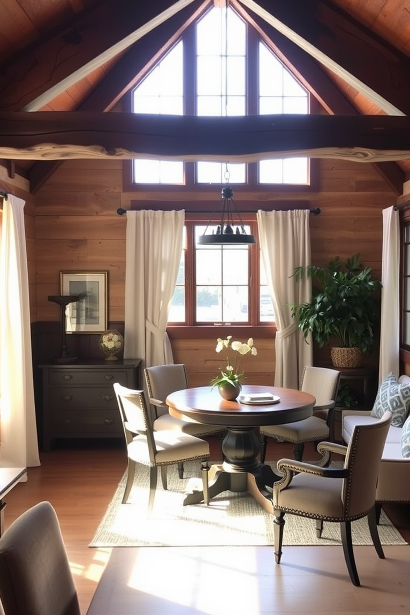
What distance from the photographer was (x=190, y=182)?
6.89m

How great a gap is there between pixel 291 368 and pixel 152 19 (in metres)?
3.48

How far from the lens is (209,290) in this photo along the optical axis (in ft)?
23.1

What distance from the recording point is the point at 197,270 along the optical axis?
703 centimetres

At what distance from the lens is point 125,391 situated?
183 inches

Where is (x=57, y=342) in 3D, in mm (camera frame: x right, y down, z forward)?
(-1495, 353, 6926)

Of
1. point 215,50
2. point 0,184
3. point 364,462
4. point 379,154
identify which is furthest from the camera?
point 215,50

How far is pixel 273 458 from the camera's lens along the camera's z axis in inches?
238

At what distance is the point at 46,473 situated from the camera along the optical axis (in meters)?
5.74

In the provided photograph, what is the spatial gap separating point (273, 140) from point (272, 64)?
9.49 feet

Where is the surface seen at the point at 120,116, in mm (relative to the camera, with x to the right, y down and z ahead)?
(-525, -1192, 4318)

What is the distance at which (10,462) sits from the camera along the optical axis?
5.63 meters

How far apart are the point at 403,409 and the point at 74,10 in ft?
12.5

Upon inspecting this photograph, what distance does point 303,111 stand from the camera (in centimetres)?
690

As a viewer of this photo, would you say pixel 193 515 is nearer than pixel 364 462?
No

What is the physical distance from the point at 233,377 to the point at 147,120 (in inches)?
72.9

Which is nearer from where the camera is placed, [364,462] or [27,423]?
[364,462]

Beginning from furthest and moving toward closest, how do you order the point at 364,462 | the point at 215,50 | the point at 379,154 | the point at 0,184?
the point at 215,50, the point at 0,184, the point at 379,154, the point at 364,462

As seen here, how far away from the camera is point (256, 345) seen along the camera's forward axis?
699cm

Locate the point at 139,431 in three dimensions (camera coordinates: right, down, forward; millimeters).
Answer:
(-447, 844, 4636)

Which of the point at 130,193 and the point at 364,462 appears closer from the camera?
the point at 364,462

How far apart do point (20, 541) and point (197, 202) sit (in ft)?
17.8

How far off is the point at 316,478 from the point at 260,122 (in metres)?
2.21
